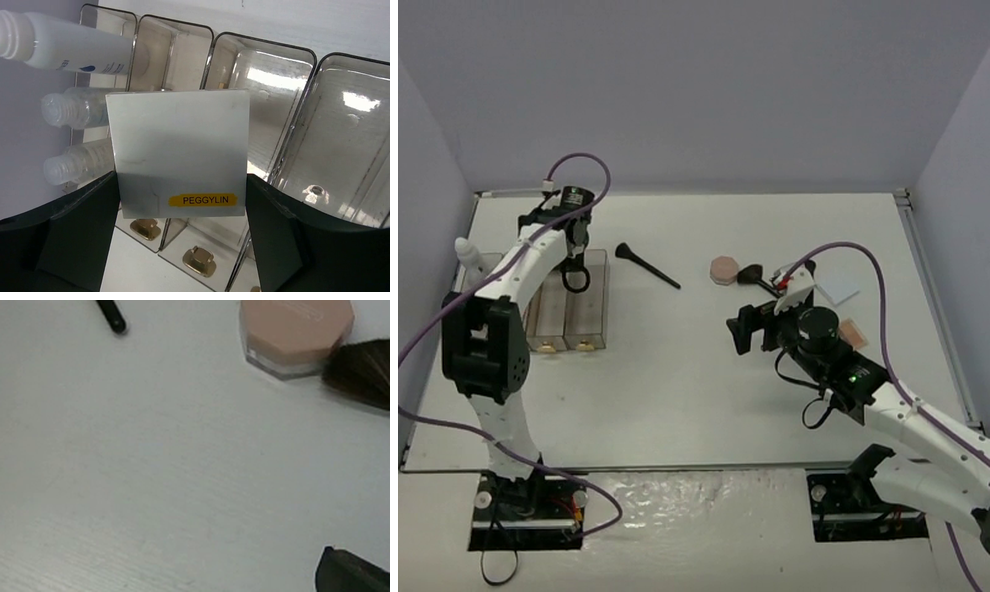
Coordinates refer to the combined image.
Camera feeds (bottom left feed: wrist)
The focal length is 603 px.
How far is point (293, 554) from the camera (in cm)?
32.2
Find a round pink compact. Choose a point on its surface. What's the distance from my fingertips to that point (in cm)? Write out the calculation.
Where the fingertips would meet: pixel (133, 560), depth ≈ 14.9 cm
Round pink compact: pixel (297, 319), depth ≈ 35.2 cm
Ahead = object depth - fingertip depth = 35.2 - 14.9 = 20.3 cm
Right of the fingertips ≈ 9.6 cm
Down from the fingertips ≈ -11.4 cm
Distance = sqrt(ahead^2 + right^2 + down^2) = sqrt(20.3^2 + 9.6^2 + (-11.4)^2) = 25.2 cm
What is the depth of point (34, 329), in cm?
41.2
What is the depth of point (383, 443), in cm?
34.1
